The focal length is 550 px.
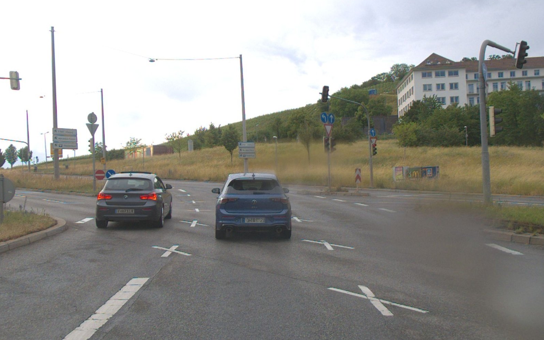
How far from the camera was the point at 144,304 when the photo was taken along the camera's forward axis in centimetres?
676

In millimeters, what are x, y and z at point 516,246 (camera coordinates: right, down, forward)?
(4987, 1496, 11392)

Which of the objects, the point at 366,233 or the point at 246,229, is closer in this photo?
the point at 246,229

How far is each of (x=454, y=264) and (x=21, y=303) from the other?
6.80 m

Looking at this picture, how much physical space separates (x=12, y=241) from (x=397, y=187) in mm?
30131

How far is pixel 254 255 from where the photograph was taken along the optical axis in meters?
10.9

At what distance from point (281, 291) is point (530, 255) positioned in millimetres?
5499

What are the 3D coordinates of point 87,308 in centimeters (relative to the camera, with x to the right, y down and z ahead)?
(-219, 157, 649)

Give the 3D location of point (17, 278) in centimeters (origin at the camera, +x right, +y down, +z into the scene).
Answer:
(-379, 154, 818)

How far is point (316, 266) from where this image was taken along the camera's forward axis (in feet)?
30.6

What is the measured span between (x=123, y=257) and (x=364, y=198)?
17.7 metres

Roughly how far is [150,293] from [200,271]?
1623 mm

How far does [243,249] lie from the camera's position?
37.3 feet

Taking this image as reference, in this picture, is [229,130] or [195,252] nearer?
[195,252]

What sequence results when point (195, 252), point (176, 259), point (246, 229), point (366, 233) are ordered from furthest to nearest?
1. point (366, 233)
2. point (246, 229)
3. point (195, 252)
4. point (176, 259)

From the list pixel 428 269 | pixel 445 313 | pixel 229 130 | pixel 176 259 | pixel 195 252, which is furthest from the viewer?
pixel 229 130

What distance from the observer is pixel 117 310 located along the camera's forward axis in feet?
21.2

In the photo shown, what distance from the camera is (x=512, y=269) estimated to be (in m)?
9.11

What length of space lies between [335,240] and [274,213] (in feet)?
5.46

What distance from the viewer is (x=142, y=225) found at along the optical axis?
545 inches

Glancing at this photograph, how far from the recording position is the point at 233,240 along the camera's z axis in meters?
12.6

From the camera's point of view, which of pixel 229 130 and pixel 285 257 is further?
pixel 229 130

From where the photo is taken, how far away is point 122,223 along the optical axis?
13845 mm
